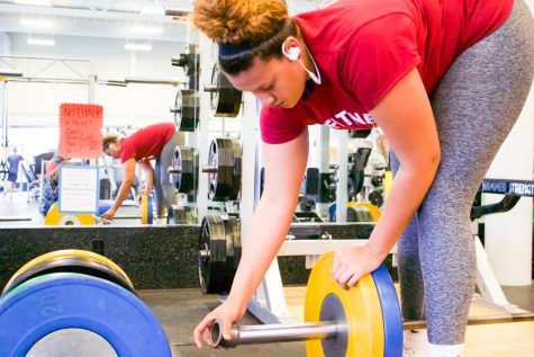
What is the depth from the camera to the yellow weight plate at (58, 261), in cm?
114.2
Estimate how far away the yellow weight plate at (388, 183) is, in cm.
302.1
